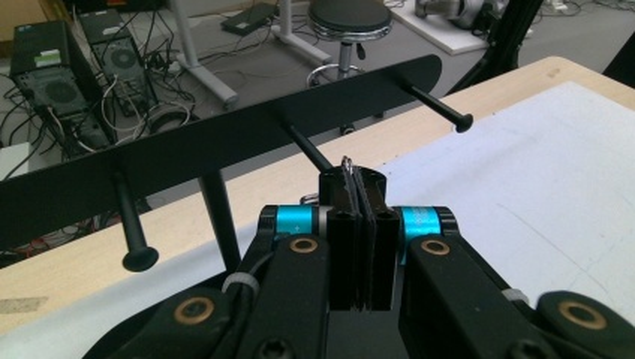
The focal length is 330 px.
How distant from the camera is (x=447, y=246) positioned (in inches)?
2.83

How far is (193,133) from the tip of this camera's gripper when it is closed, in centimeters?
6.0

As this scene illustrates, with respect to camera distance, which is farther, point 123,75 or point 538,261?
point 123,75

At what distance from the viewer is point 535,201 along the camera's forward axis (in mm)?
357

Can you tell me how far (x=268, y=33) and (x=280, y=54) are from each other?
0.929ft

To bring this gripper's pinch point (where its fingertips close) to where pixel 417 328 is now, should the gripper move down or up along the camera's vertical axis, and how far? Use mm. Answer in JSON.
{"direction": "down", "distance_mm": 24}

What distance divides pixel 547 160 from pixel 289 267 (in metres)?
0.45

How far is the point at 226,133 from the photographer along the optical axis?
12.5 centimetres

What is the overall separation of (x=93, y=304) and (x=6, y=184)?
21.8cm

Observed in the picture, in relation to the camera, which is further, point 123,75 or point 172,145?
point 123,75

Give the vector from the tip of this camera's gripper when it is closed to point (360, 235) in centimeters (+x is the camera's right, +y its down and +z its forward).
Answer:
(0.1, 0.7, -3.0)

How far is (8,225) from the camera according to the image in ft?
0.34

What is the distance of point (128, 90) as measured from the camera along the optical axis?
4.504 feet

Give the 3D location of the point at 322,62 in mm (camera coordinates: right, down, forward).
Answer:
(28, -651, 1796)

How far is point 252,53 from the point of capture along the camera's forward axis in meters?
1.93

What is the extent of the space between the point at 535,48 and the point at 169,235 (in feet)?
8.69

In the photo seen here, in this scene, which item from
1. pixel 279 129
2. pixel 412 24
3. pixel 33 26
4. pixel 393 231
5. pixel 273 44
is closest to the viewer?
pixel 393 231

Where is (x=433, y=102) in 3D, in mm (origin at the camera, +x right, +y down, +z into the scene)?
(53, -35, 149)

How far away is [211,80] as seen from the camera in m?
1.59

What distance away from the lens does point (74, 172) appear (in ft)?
0.34

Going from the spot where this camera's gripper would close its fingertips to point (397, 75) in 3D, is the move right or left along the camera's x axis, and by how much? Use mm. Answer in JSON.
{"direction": "right", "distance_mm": 29}

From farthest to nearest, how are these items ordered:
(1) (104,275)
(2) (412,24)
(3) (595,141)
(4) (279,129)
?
1. (2) (412,24)
2. (3) (595,141)
3. (1) (104,275)
4. (4) (279,129)

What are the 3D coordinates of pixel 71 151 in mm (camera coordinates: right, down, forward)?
(-959, -108, 1254)

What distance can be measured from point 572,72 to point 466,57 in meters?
1.61

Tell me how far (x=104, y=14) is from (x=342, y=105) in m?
1.67

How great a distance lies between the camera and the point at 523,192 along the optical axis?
36.5 centimetres

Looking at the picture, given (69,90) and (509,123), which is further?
(69,90)
